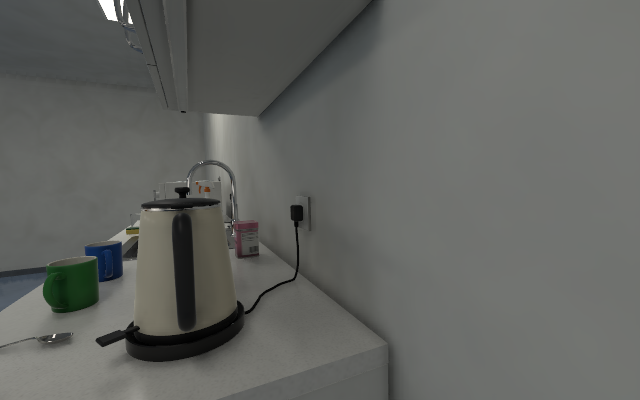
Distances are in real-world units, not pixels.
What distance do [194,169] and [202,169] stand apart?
12.537ft

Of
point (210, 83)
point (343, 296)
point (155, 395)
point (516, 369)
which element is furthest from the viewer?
point (210, 83)

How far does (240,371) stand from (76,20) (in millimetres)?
3607

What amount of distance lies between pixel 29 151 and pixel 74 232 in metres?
1.226

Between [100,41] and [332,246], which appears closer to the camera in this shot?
[332,246]

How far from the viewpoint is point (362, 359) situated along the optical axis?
0.405 m

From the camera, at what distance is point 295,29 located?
1.609 feet

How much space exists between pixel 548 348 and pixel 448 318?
0.100m

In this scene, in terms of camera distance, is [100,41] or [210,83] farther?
[100,41]

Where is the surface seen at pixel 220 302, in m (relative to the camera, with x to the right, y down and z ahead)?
(-0.156, 0.160, 0.442)

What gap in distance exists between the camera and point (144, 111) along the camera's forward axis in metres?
4.388

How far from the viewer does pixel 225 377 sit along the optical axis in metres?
0.359

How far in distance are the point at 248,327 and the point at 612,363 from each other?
1.463 feet

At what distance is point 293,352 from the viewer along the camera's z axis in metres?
0.408

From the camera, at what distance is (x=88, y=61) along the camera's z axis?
343.7 centimetres

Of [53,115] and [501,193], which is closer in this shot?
[501,193]

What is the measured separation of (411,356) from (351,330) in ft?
0.359

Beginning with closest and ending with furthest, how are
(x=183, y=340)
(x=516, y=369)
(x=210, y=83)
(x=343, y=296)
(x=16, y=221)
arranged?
(x=516, y=369) < (x=183, y=340) < (x=343, y=296) < (x=210, y=83) < (x=16, y=221)

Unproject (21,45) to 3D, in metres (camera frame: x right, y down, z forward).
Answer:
(-3.186, -1.649, 3.016)

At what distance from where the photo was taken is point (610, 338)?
7.74 inches

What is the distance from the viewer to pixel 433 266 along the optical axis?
33.9cm

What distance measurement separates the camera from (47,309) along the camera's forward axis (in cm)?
57.7

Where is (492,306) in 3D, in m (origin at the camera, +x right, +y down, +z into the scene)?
(0.167, 0.103, 0.274)
